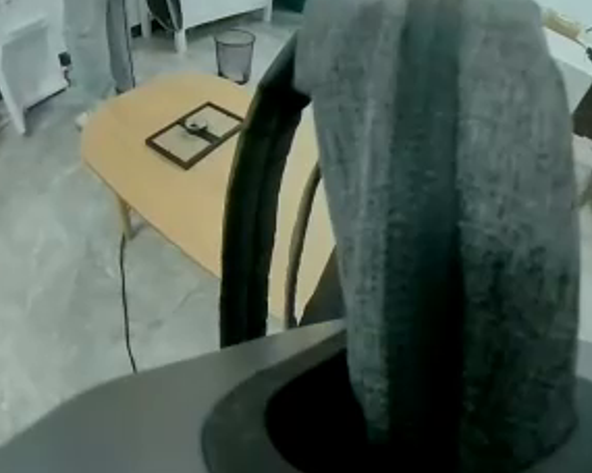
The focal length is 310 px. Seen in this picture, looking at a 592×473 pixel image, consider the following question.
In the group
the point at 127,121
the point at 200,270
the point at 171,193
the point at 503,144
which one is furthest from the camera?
the point at 200,270

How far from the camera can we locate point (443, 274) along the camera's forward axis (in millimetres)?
57

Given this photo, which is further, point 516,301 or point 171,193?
point 171,193

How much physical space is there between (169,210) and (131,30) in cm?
204.2

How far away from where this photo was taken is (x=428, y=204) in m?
0.055

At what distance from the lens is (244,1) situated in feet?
6.384

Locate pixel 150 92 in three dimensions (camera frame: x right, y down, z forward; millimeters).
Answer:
(-440, -389, 868)

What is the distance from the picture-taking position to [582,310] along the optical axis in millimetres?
928

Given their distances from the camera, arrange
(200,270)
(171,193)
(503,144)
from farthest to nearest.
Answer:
(200,270), (171,193), (503,144)

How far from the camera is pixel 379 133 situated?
0.186 feet

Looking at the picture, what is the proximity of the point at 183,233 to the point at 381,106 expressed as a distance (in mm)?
602

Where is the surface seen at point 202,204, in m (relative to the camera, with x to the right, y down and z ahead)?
(-0.187, -0.060, 0.654)

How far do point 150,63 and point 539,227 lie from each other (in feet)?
7.122

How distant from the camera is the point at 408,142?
5.5 centimetres

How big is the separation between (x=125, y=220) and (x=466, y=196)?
1.159m

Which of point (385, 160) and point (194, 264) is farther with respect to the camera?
point (194, 264)

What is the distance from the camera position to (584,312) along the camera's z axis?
3.025 feet

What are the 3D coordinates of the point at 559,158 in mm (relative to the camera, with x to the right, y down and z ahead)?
(48, -13, 42)

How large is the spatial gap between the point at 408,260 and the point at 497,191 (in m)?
0.022

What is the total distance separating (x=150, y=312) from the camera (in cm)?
97.7

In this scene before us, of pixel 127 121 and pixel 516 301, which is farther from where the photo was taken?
pixel 127 121

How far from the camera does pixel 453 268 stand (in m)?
0.056

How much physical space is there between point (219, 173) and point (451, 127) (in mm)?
693
